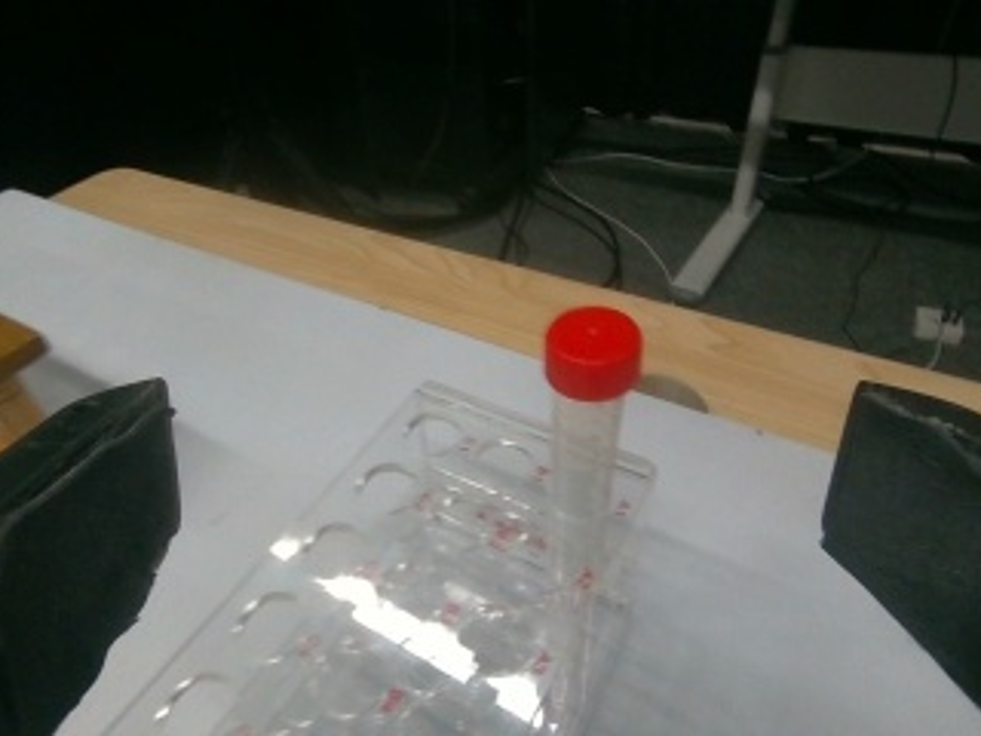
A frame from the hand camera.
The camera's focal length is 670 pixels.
Set the gripper width for the red cap at (593, 338): how wide is it? (in centimetres) Roughly is fine. Reply in plain English.
That'd be about 2 cm.
